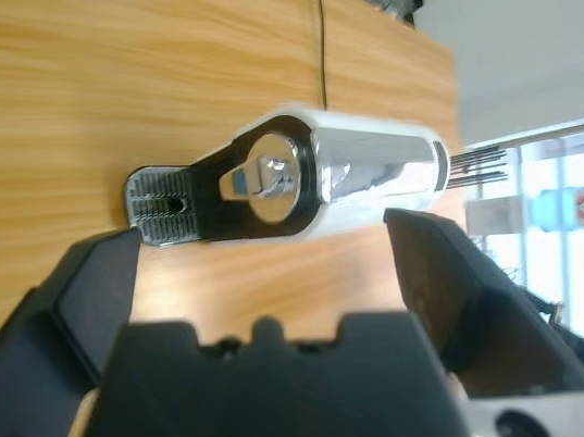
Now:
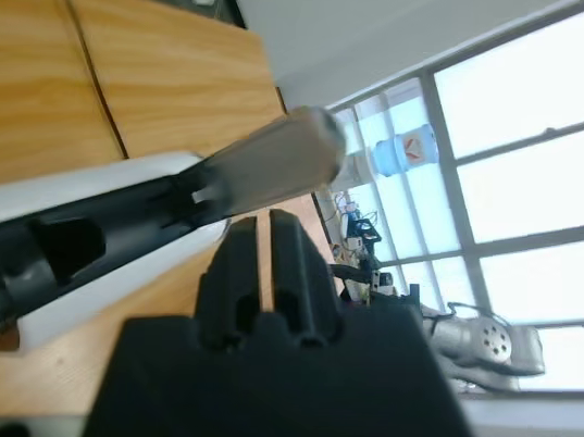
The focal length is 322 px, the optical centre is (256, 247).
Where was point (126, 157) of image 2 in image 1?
hidden
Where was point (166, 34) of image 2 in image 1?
[380, 38]
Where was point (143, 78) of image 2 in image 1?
[354, 72]
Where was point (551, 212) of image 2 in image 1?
out of view
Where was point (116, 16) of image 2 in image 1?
[348, 16]
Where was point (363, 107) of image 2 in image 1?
[531, 149]
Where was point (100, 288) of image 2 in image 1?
[369, 205]
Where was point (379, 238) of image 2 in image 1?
hidden
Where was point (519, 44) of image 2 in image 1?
out of view
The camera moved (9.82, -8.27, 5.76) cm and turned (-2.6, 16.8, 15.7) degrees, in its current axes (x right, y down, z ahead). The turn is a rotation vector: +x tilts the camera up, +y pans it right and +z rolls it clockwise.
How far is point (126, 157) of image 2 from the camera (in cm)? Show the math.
Match in image 1: hidden, so can't triangulate
Depth ≈ 48.6 cm
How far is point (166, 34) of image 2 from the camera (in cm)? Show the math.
Match in image 1: (380, 38)
Lens distortion: small
Corrected for the turn = (380, 38) rotated by (2.6, -16.8, -15.7) degrees = (222, 13)
Shift in x = 222 − 166 = 56 px
Pixels from centre = 222 − 256 = -34 px
Depth = (focal length × move right − pixels from centre × move ahead) ÷ shift = (322 × 9.82 − (-34) × 5.76) ÷ 56 = (3162.04 − (-195.84)) ÷ 56 = 3357.88 ÷ 56 = 60.0 cm
